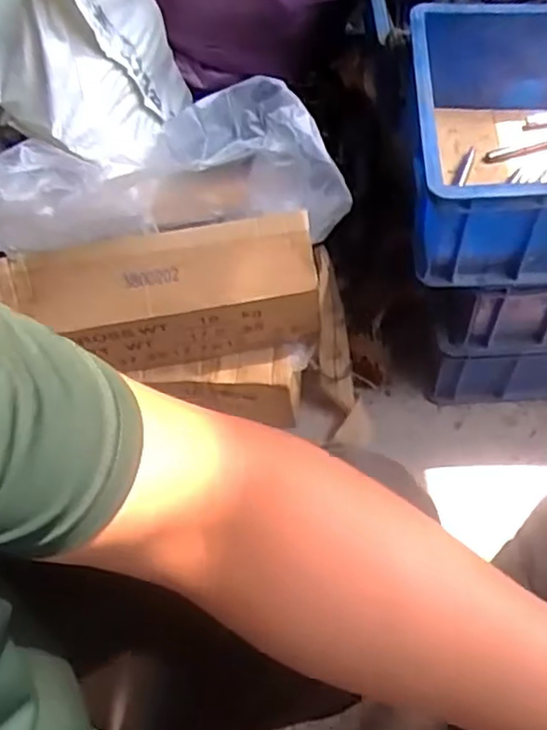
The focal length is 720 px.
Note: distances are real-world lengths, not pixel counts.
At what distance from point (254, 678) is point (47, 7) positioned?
0.719m

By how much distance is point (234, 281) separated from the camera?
828mm

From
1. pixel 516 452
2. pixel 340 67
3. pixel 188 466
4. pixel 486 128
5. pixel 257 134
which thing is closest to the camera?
pixel 188 466

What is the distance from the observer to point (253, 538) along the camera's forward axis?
0.364 metres

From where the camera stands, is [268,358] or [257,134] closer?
[257,134]

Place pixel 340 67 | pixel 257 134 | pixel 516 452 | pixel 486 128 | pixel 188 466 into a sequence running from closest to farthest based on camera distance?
pixel 188 466
pixel 257 134
pixel 486 128
pixel 516 452
pixel 340 67

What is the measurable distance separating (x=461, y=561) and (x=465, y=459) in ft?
2.042

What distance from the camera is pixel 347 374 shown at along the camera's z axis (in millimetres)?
961

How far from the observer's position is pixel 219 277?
0.827m

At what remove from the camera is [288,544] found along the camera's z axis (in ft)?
1.188

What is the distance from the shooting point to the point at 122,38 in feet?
2.856

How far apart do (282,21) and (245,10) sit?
51 millimetres

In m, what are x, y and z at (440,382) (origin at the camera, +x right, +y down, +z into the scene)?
(0.224, 0.023, 0.954)

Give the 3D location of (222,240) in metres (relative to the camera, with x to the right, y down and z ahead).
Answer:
(-0.057, -0.141, 0.817)

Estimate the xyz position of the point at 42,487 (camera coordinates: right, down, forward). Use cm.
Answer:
(-9.4, 5.0, 30.2)

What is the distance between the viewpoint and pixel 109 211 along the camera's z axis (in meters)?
0.794

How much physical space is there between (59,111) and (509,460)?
71.5cm

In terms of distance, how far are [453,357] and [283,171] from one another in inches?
12.25

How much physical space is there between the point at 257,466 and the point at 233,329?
20.89 inches

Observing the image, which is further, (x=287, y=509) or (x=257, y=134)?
(x=257, y=134)

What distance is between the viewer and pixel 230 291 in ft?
2.728

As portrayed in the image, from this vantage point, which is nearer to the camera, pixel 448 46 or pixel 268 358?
pixel 448 46

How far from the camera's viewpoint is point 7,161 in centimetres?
78.7
